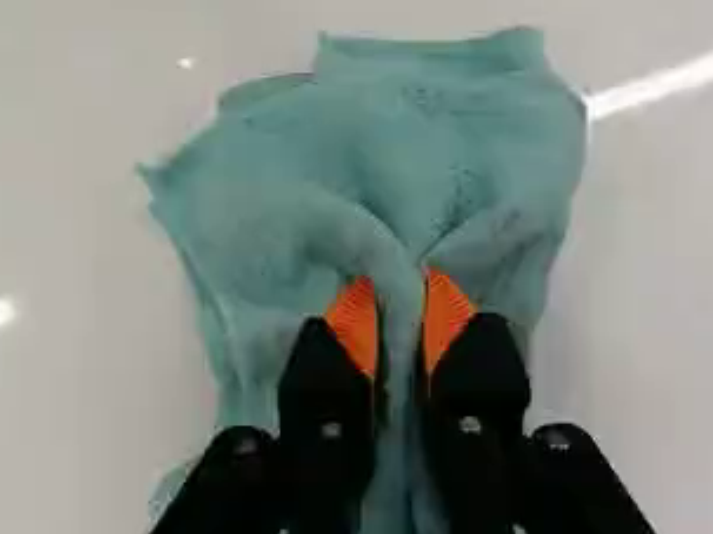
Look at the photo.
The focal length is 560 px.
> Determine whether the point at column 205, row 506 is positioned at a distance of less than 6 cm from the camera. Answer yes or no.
No
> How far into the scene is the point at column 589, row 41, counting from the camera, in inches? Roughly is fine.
Somewhere near 11 in.
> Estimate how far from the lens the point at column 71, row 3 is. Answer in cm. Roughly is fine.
About 30 cm from the camera.
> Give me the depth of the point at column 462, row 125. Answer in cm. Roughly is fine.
18 cm from the camera.
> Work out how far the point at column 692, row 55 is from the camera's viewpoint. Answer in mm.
I'd estimate 262 mm.
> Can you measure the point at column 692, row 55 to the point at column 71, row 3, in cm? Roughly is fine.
My estimate is 33 cm.
